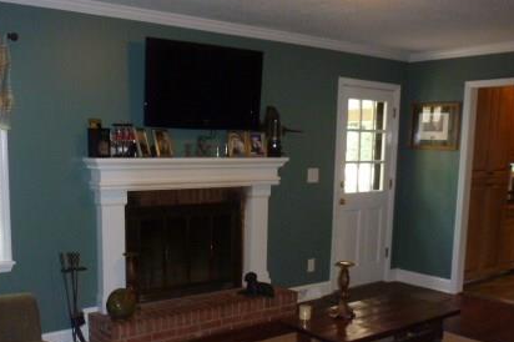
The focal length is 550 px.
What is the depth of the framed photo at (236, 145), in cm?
444.0
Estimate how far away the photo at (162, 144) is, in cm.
407.2
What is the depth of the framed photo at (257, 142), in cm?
455.5
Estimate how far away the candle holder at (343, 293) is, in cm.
352.2
